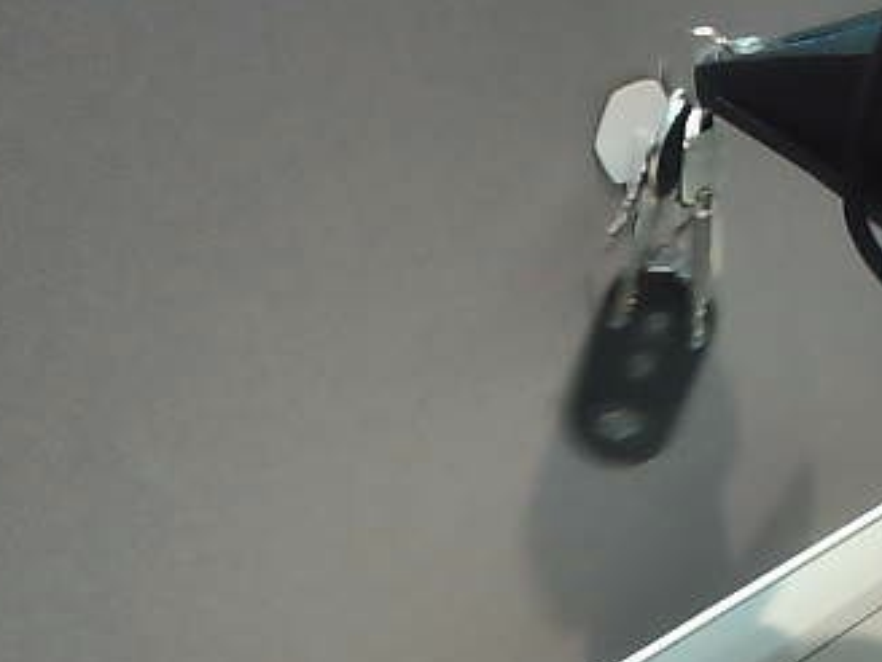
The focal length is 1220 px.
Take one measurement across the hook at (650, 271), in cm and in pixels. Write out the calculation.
Physical span ≈ 13.4 cm
Edge pixels: (633, 461), (668, 91)
Span in pixels = √((668 - 633)² + (461 - 91)²) = 372 px
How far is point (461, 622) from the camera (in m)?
0.435
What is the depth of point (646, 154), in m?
0.385
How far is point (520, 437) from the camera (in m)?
0.410
